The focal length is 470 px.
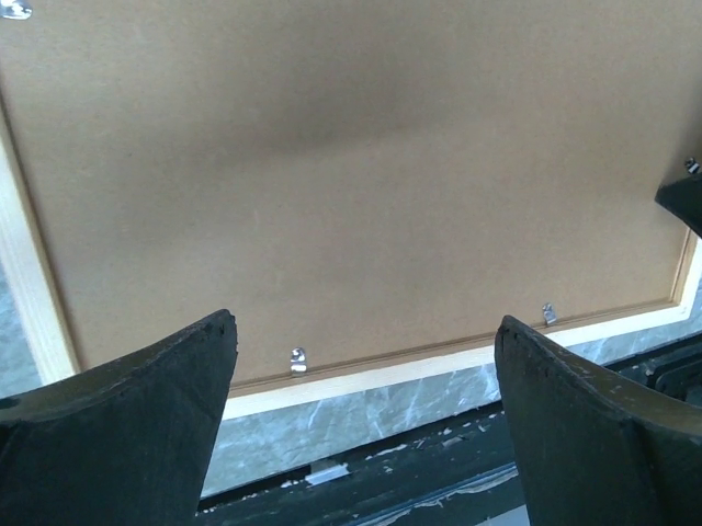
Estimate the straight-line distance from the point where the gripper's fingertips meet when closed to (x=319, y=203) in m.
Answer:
0.127

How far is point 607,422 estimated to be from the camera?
0.234 ft

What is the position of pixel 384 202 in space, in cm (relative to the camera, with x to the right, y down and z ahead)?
(2.0, -3.5, 27.4)

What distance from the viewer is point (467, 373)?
13.45 inches

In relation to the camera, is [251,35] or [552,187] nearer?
[251,35]

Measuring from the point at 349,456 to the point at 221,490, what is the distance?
0.089m

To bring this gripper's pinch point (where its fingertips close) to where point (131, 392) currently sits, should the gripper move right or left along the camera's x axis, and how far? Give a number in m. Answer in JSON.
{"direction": "left", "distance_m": 0.045}

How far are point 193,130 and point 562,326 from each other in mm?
285

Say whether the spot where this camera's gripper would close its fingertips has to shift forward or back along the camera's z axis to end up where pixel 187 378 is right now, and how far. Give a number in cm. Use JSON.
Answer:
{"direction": "back", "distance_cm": 3.6}

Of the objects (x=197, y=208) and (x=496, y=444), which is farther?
(x=496, y=444)

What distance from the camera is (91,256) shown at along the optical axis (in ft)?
0.798

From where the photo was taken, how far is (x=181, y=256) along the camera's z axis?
0.255 metres

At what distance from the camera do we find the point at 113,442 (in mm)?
85

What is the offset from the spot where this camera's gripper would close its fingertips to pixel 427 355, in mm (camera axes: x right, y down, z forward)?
(48, 45, 172)

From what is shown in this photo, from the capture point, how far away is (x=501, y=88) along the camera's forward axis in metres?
0.267

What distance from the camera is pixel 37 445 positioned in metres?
0.067

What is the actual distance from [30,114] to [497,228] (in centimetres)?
25.3

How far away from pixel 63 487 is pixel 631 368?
0.433m

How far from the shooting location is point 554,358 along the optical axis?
10.0 cm

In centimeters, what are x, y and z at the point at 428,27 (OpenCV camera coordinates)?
(4.1, -12.3, 24.4)

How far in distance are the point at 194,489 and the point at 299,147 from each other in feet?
0.574

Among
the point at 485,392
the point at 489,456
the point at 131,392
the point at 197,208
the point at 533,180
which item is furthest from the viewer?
the point at 489,456

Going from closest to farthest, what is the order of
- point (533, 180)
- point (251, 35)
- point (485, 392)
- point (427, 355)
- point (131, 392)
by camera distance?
point (131, 392), point (251, 35), point (533, 180), point (427, 355), point (485, 392)

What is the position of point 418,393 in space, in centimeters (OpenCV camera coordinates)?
(4.9, 9.4, 33.6)

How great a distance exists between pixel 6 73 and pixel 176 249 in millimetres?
100

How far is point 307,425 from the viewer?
320mm

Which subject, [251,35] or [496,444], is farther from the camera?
[496,444]
